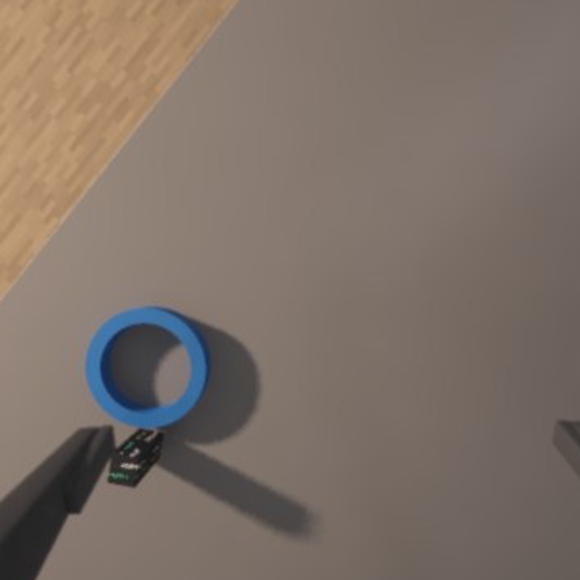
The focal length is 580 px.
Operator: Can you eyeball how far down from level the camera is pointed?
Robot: 87°
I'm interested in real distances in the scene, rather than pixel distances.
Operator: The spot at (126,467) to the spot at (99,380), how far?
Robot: 0.08 metres
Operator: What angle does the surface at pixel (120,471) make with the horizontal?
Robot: 0°
